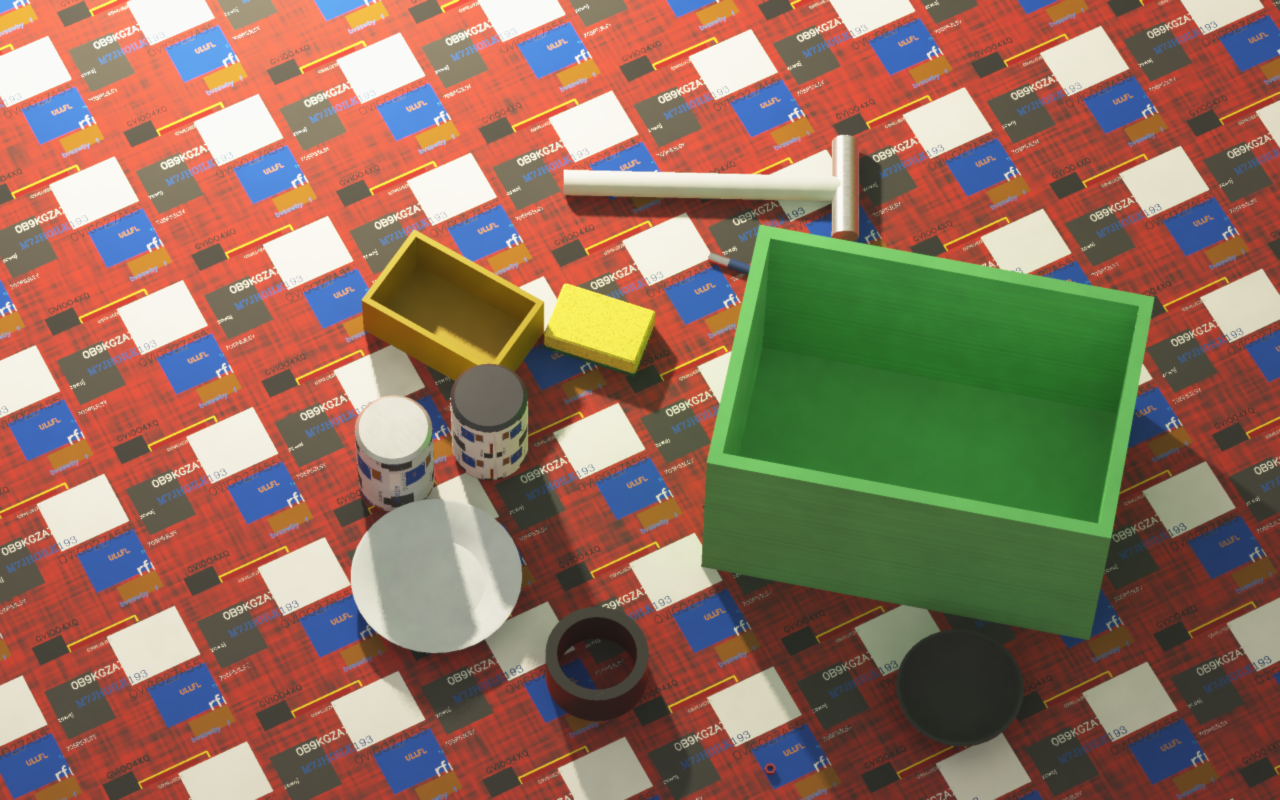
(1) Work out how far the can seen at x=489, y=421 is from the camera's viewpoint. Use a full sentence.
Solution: The scene depth at the can seen at x=489, y=421 is 16.1 feet.
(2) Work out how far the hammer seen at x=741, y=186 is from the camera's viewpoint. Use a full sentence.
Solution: The scene depth at the hammer seen at x=741, y=186 is 16.9 feet.
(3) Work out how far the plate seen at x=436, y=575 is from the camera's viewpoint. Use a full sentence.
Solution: The scene depth at the plate seen at x=436, y=575 is 16.3 feet.
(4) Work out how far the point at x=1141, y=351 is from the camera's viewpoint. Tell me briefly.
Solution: The scene depth at the point at x=1141, y=351 is 15.9 feet.
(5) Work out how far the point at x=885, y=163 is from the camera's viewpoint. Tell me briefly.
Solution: The scene depth at the point at x=885, y=163 is 17.0 feet.
